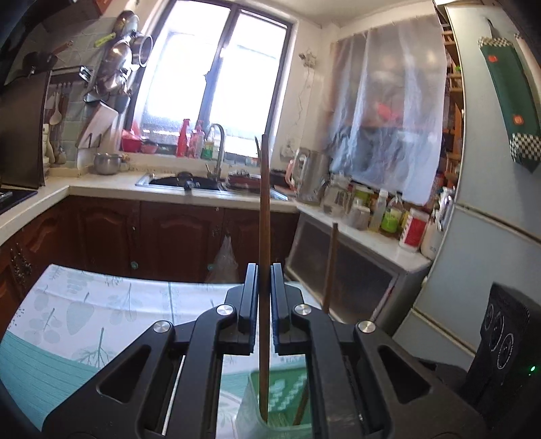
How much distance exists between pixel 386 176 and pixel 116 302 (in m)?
1.127

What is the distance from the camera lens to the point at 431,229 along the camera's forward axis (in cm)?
54.8

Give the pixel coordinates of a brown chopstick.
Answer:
(265, 209)

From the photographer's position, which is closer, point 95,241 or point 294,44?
point 95,241

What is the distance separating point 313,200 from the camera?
1.052 meters

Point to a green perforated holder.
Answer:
(286, 392)

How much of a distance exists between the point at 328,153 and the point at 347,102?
14.85 inches

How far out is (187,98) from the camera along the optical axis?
4.003ft

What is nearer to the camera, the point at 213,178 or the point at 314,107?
the point at 213,178

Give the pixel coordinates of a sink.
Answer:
(182, 181)

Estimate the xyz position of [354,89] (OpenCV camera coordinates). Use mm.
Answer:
(579, -800, 1082)

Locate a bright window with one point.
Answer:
(216,73)

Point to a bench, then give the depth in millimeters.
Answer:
(112,304), 272 millimeters

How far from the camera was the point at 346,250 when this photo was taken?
691 mm

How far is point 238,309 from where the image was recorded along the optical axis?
0.263 ft

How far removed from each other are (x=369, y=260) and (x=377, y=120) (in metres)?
0.804

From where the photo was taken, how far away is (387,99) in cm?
87.1

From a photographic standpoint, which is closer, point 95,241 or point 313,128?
point 95,241

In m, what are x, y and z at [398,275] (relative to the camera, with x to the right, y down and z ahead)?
(0.383, 0.181, 0.489)

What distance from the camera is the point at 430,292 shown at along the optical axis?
39.9 centimetres

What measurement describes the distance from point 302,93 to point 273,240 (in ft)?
3.687

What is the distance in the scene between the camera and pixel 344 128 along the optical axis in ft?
3.762
